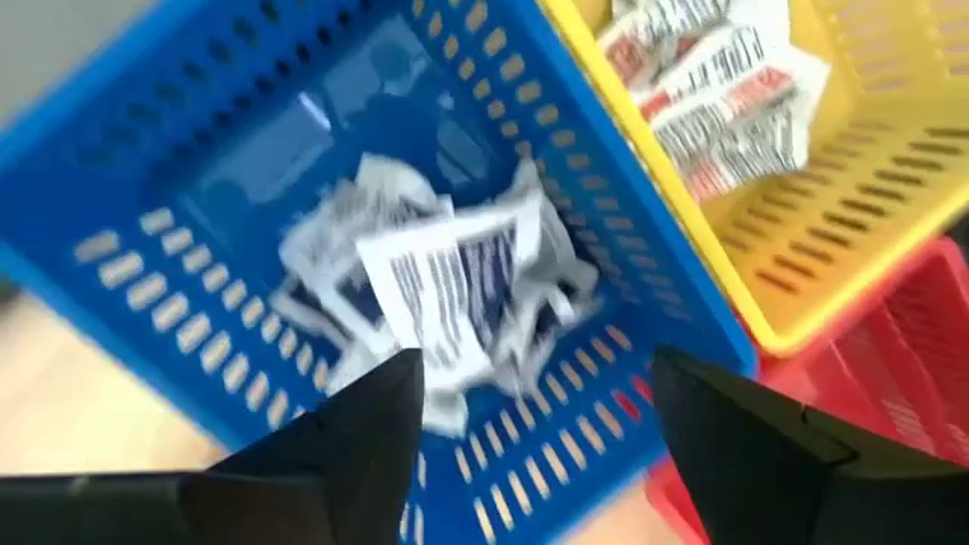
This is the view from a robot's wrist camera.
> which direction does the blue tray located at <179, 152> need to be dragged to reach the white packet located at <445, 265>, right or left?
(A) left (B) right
B
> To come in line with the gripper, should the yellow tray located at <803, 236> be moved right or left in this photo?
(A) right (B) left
B
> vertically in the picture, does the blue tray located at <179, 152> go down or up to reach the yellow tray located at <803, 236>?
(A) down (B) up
A
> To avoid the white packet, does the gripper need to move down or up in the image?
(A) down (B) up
A
